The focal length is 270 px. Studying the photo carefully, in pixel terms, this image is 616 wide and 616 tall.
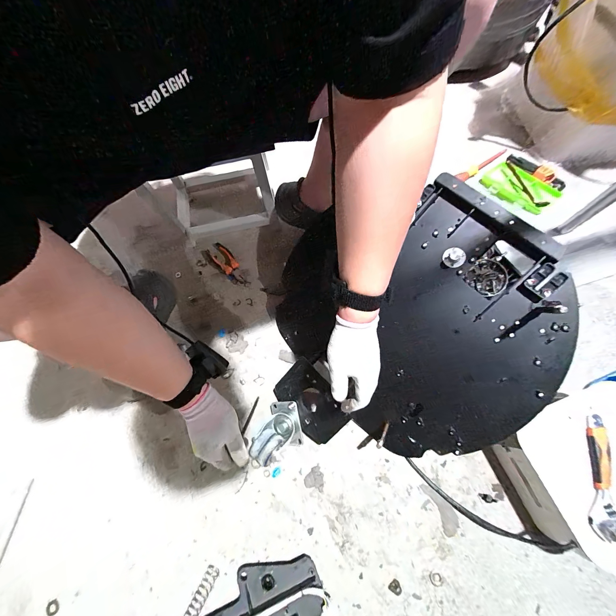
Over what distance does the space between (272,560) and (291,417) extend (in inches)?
10.48

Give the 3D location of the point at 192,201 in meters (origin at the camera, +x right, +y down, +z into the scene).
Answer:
(-0.335, -0.311, 0.789)

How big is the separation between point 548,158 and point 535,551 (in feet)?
3.255

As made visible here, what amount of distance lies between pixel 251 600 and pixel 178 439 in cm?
32.1

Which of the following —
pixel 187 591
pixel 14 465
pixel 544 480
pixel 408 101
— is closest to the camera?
pixel 408 101

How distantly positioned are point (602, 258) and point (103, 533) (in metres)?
1.477

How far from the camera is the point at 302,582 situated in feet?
1.598

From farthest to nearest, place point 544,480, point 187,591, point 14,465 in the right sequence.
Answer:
1. point 14,465
2. point 187,591
3. point 544,480

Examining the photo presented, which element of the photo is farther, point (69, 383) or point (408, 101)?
point (69, 383)

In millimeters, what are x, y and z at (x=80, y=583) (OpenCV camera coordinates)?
(-444, 537, 528)

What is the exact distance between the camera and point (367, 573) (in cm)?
51.5

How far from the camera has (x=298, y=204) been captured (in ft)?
2.114

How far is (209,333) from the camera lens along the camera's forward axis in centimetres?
68.5

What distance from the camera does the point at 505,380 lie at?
495mm

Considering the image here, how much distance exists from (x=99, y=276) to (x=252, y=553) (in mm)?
579

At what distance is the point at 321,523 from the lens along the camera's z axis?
545 millimetres

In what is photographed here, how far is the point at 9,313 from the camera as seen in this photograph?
0.256m

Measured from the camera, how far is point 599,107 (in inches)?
24.96

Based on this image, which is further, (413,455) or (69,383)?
(69,383)

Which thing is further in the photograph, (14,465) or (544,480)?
(14,465)

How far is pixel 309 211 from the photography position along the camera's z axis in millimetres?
630

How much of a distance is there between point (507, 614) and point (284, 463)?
470 mm

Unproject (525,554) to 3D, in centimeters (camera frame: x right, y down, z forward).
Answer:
(41.1, 46.6, 51.2)
